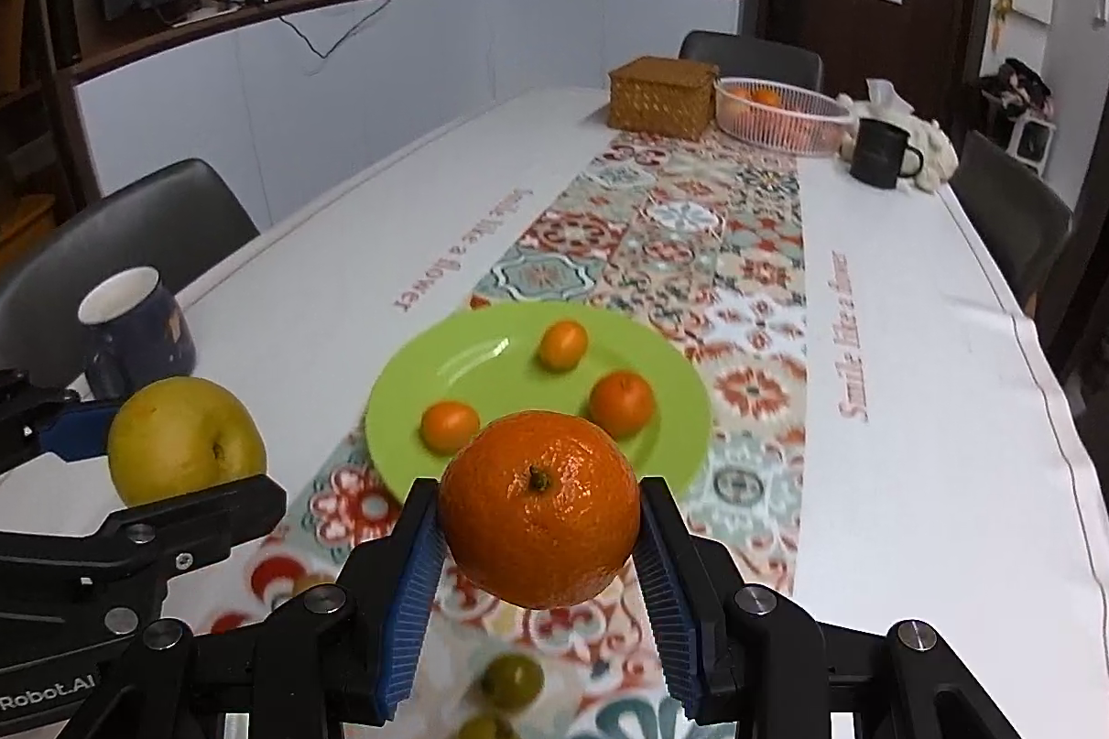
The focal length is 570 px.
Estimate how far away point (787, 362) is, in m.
0.414
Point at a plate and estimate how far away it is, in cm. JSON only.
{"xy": [668, 433], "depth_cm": 33.8}
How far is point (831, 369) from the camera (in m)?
0.406
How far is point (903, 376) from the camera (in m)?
0.398
